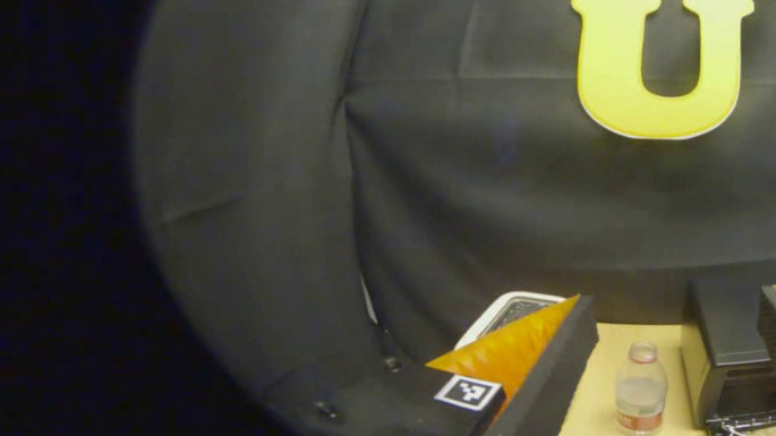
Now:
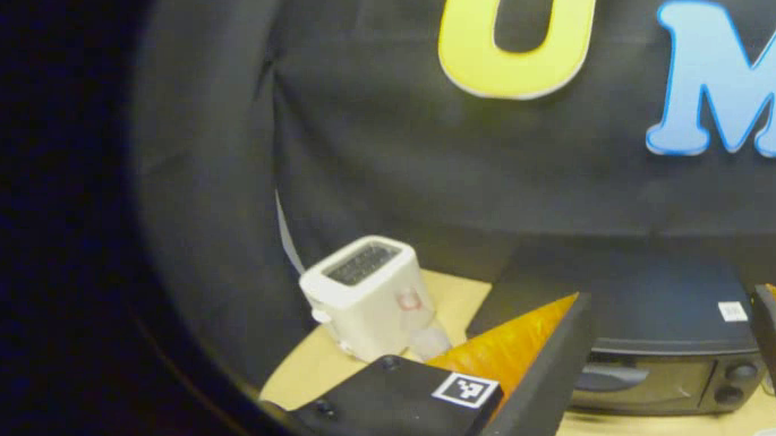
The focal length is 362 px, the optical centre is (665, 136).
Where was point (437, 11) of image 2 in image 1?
[569, 49]
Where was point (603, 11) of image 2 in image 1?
[737, 54]
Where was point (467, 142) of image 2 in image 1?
[607, 184]
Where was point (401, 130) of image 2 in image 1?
[524, 175]
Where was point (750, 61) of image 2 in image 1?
out of view
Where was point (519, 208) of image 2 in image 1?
[663, 246]
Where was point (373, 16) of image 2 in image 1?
[474, 50]
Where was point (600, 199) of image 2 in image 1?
[743, 230]
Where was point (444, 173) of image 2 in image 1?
[580, 218]
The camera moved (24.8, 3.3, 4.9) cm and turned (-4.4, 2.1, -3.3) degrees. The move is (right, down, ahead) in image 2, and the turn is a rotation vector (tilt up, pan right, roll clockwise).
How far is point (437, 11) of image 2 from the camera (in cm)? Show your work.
In image 1: (569, 49)
Lens distortion: too large to triangulate
Depth by eye ≈ 59.0 cm
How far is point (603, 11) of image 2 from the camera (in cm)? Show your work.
In image 1: (737, 54)
Lens distortion: too large to triangulate
Depth by eye ≈ 63.8 cm
